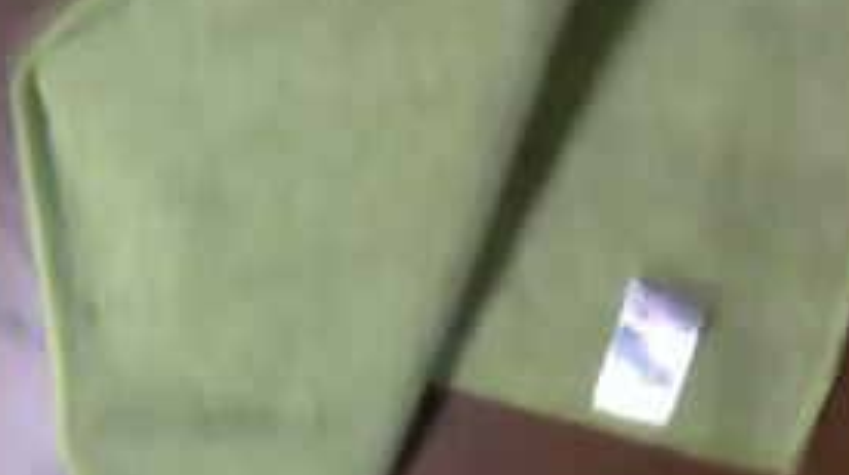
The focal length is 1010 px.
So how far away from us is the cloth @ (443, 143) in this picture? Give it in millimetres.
261 mm

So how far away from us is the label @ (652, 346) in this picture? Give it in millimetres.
265 mm

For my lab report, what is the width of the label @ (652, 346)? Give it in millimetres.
21 mm

